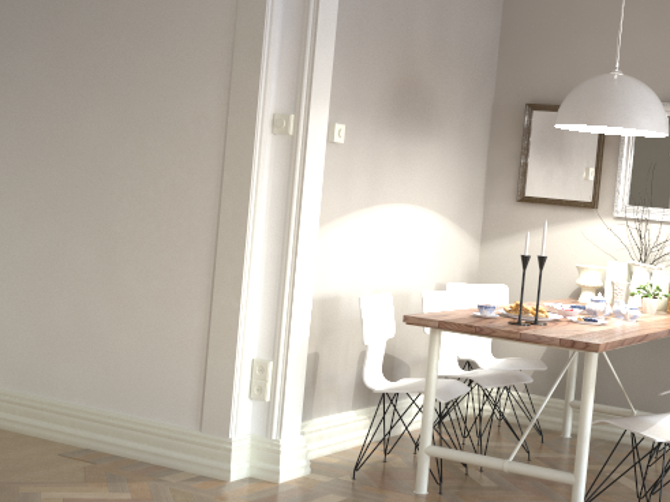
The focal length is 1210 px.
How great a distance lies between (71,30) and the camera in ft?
18.2

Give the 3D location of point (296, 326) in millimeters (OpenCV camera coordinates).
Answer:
(-157, 318, 5121)

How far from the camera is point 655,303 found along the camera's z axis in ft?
19.6

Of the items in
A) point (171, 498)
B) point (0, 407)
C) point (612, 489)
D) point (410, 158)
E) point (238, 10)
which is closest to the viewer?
point (171, 498)

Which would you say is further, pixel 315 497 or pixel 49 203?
pixel 49 203

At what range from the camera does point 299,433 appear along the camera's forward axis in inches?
206

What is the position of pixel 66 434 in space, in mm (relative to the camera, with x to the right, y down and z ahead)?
(-1186, 814, 5503)

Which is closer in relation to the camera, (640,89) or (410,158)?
(640,89)

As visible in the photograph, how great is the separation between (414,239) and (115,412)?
1.78m

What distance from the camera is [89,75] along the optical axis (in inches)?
216

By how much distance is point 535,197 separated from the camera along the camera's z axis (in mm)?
6754

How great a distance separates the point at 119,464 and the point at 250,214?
1195 mm

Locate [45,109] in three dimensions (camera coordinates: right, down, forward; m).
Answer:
(-1.31, -0.64, 5.62)

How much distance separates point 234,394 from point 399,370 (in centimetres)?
141

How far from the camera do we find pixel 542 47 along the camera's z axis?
6.74 metres

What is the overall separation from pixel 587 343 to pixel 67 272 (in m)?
2.39

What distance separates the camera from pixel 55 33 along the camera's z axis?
559 centimetres

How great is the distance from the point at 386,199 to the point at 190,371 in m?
1.39

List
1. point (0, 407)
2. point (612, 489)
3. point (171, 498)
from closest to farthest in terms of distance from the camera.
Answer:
1. point (171, 498)
2. point (612, 489)
3. point (0, 407)

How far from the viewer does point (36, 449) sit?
536cm

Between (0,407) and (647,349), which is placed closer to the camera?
(0,407)

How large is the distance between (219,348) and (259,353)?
0.59 feet

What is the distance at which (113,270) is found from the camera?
5410 millimetres
